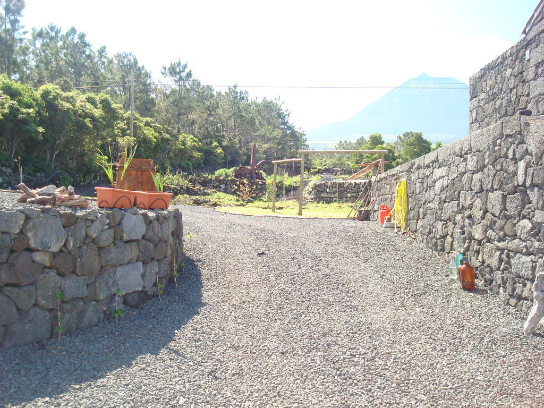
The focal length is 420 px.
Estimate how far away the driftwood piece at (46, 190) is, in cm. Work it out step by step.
Edges: (35, 193), (56, 187)
Actual size ≈ 21.7 cm
Apparent size = √((56 − 35)² + (193 − 187)²) = 22 px
Distance = focal length × actual size / apparent size = 420 × 21.7 / 22 = 414.3 cm
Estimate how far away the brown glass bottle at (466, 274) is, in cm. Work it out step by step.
Edges: (464, 257), (471, 290)
Actual size ≈ 41.2 cm
Apparent size = √((471 − 464)² + (290 − 257)²) = 34 px
Distance = focal length × actual size / apparent size = 420 × 41.2 / 34 = 508.9 cm
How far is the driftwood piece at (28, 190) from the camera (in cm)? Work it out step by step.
Edges: (18, 184), (36, 197)
Actual size ≈ 21.3 cm
Apparent size = √((36 − 18)² + (197 − 184)²) = 22 px
Distance = focal length × actual size / apparent size = 420 × 21.3 / 22 = 406.6 cm
